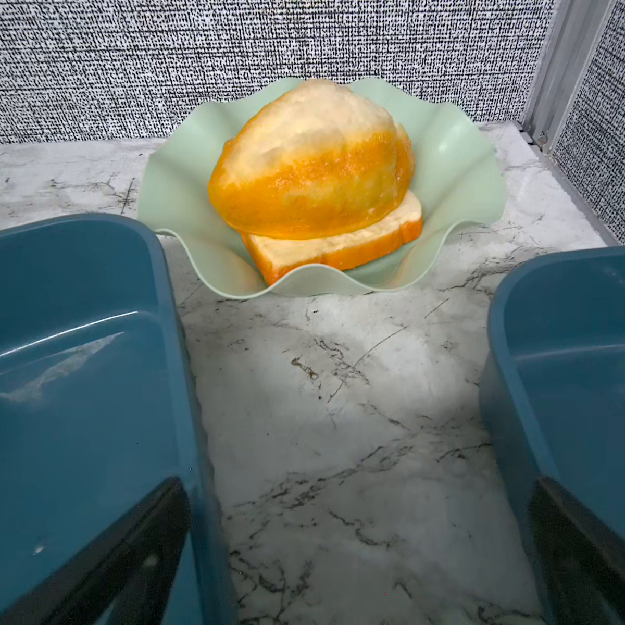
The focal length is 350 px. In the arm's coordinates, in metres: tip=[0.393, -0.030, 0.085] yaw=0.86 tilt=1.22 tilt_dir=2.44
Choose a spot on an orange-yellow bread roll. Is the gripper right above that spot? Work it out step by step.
Orange-yellow bread roll: at (308, 161)
Going straight down, the gripper lands at: (365, 557)
Gap right in the picture ≈ -0.032 m
Gap up in the picture ≈ 0.154 m
Picture right, in the arm's axes = (cos(yaw), sin(yaw)) = (cos(0.86), sin(0.86)) = (0.652, 0.758)
Picture up, in the arm's axes = (-sin(yaw), cos(yaw)) = (-0.758, 0.652)
Move = gap right × picture right + gap up × picture up = -0.032 × (0.652, 0.758) + 0.154 × (-0.758, 0.652) = (-0.138, 0.076) m
New position = tip + move = (0.393, -0.030) + (-0.138, 0.076) = (0.255, 0.046) m
Length of the move = √((-0.138)² + 0.076²) = 0.158 m
Lined up (within 0.02 m)? 0.158 ≥ 0.02, so no
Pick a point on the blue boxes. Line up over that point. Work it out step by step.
Blue boxes: at (11, 407)
Going straight down, the gripper lands at: (365, 557)
Gap right in the picture ≈ -0.187 m
Gap up in the picture ≈ 0.059 m
Picture right, in the arm's axes = (cos(yaw), sin(yaw)) = (cos(0.86), sin(0.86)) = (0.652, 0.758)
Picture up, in the arm's axes = (-sin(yaw), cos(yaw)) = (-0.758, 0.652)
Move = gap right × picture right + gap up × picture up = -0.187 × (0.652, 0.758) + 0.059 × (-0.758, 0.652) = (-0.167, -0.103) m
New position = tip + move = (0.393, -0.030) + (-0.167, -0.103) = (0.226, -0.133) m
Length of the move = √((-0.167)² + (-0.103)²) = 0.196 m
Lined up before moving (within 0.02 m)? 0.196 ≥ 0.02, so no
